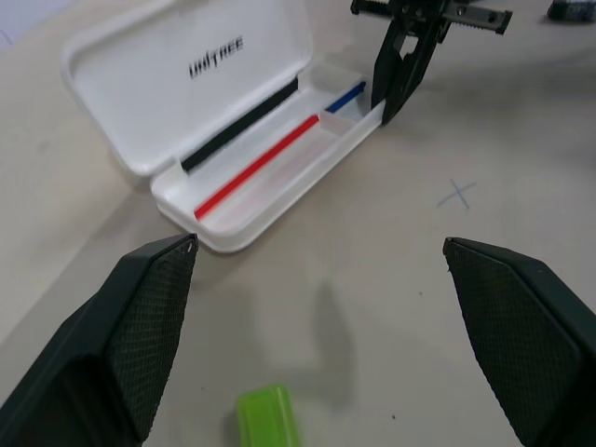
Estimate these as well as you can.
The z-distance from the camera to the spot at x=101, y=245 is 0.247 metres.
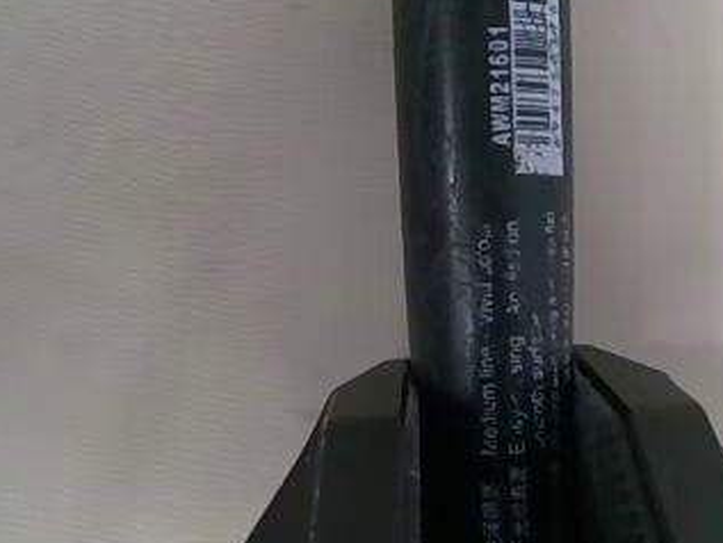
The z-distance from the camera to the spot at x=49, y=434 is 0.114 metres.
